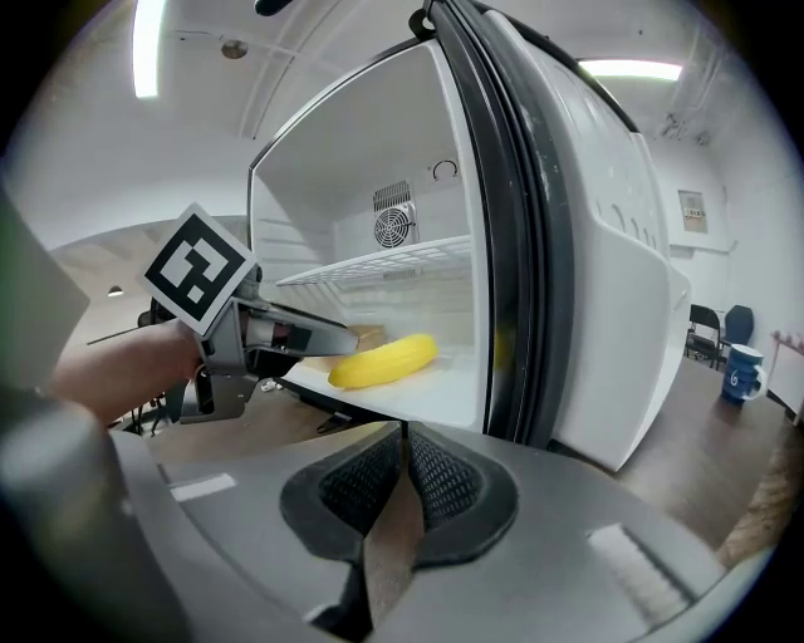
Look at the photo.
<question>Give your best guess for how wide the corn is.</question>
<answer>0.05 m</answer>
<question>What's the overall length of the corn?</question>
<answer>0.16 m</answer>
